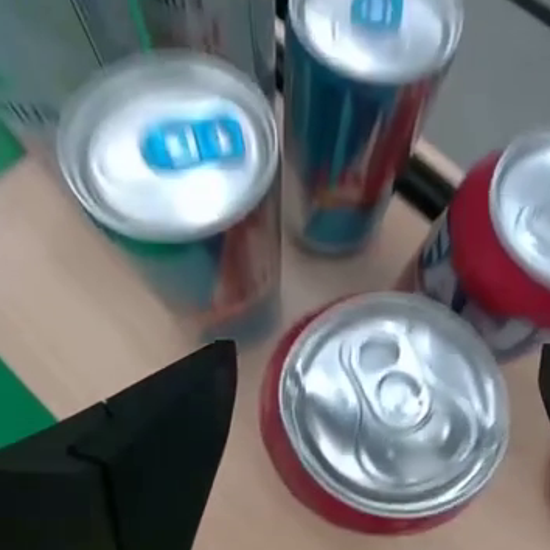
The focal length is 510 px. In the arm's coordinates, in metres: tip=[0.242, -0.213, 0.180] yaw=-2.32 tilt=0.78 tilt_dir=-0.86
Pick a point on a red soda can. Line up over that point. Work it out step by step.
Red soda can: at (384, 407)
Going straight down, the gripper lands at: (394, 364)
Offset right in the picture ≈ -0.002 m
Offset up in the picture ≈ -0.009 m
Picture right, in the arm's axes = (cos(yaw), sin(yaw)) = (cos(-2.32), sin(-2.32)) = (-0.681, -0.732)
Picture up, in the arm's axes = (-sin(yaw), cos(yaw)) = (0.732, -0.681)
Move = offset right × picture right + offset up × picture up = -0.002 × (-0.681, -0.732) + (-0.009) × (0.732, -0.681) = (-0.005, 0.008) m
New position = tip + move = (0.242, -0.213) + (-0.005, 0.008) = (0.237, -0.205) m
Length of the move = √((-0.005)² + 0.008²) = 0.009 m
Already lined up (within 0.02 m)? 0.009 < 0.02, so yes
